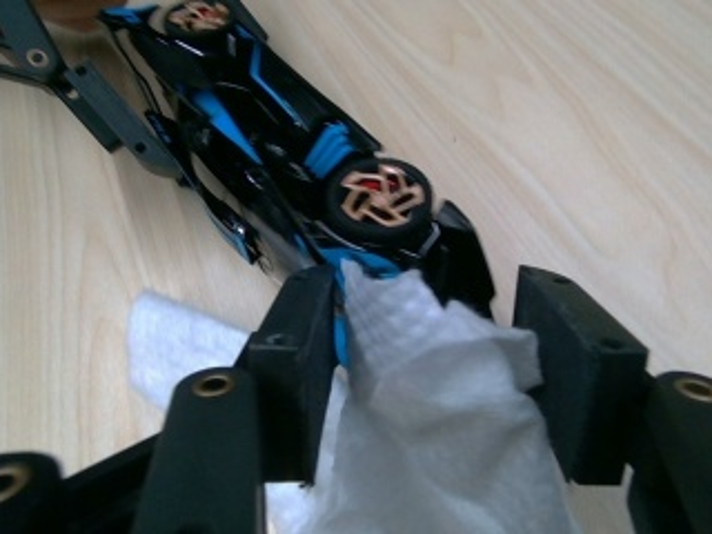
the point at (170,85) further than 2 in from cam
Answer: Yes.
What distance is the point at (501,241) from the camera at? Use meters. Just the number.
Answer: 0.164
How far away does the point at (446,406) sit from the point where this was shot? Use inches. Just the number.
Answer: 3.2
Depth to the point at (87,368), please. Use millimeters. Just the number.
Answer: 162
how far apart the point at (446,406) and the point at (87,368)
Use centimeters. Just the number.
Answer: 13.2
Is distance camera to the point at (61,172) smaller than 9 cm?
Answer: No.
